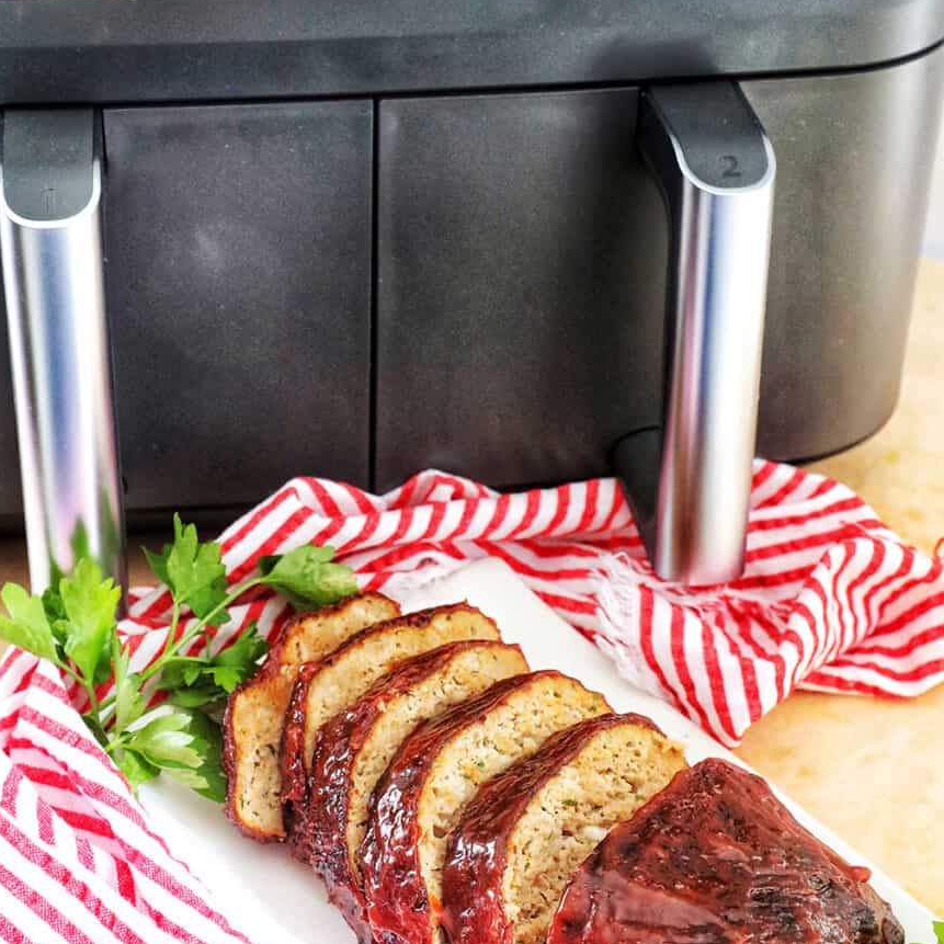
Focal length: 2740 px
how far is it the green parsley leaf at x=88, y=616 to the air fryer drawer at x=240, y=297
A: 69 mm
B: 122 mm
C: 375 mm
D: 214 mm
B: 122 mm
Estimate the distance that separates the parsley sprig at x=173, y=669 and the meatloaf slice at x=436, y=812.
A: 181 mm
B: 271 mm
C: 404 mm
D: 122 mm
D: 122 mm
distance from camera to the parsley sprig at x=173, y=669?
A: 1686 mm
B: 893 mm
B: 893 mm
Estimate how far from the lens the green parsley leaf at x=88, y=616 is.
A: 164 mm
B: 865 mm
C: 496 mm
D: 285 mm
B: 865 mm
